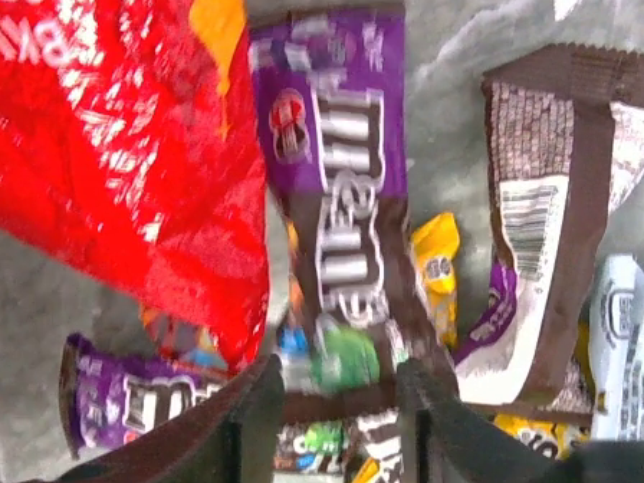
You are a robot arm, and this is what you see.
(1) The purple packet seen at (337, 173): still ahead of the fingertips after they advance 8.5 centimetres in the direction they face?
Solution: no
(2) how much do we shift the wrist sideways to center the fingers on the chip bag seen at (65, 115)
No need to be exact. Tell me briefly.
Solution: 5 centimetres to the left, approximately.
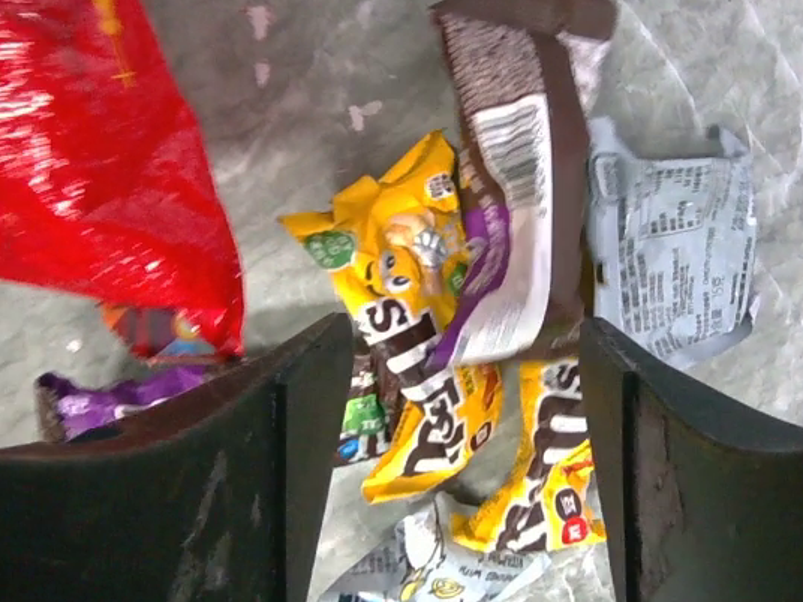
(3) how much do we shift the wrist sideways to center the fingers on the red chip bag seen at (89, 154)
No need to be exact. Tell me briefly.
Solution: 7 centimetres to the left, approximately.
